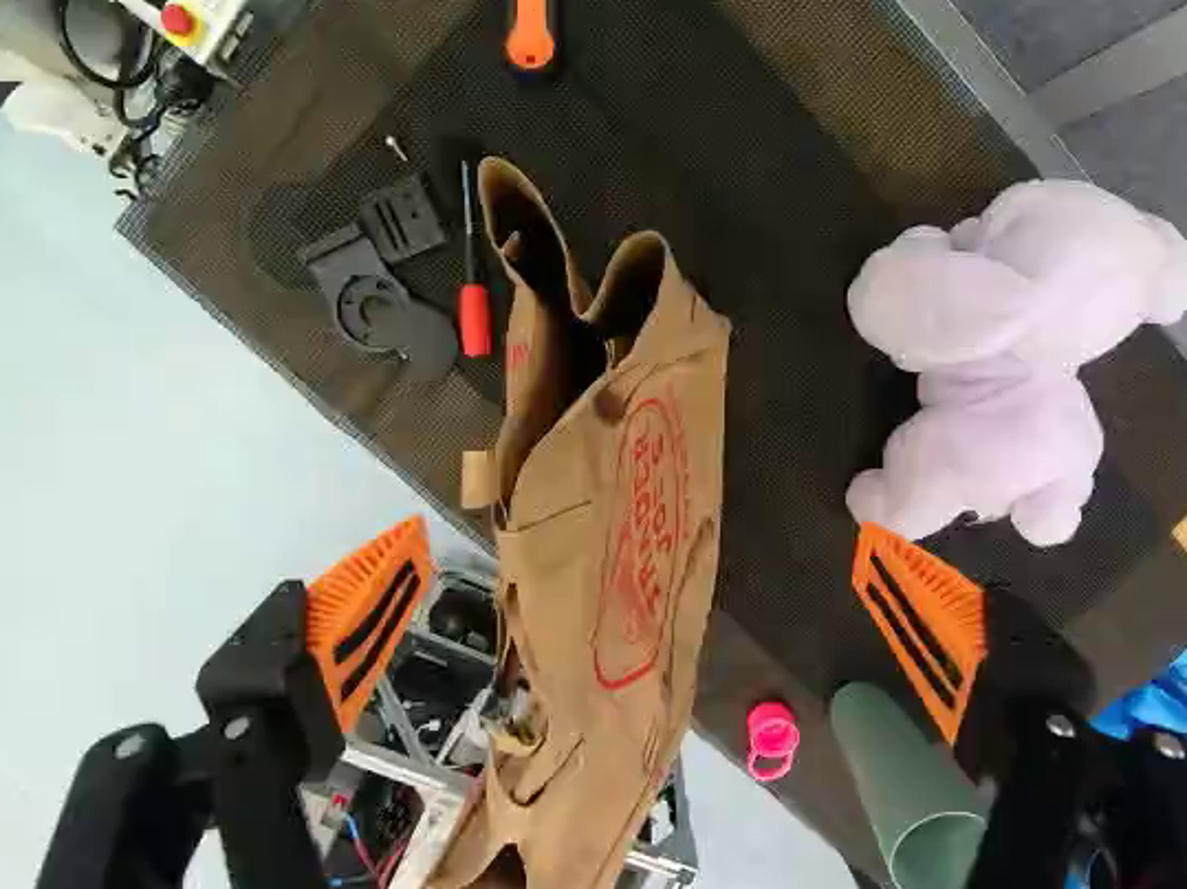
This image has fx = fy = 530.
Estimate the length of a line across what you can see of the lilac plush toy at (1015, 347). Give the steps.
Physical span ≈ 24.7 cm
Endpoints: (1007, 514), (1024, 182)
Span in the image = √((1024 − 1007)² + (514 − 182)²) = 332 px
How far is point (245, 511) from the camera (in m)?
1.181
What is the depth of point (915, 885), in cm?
42.6
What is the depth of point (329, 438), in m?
1.160
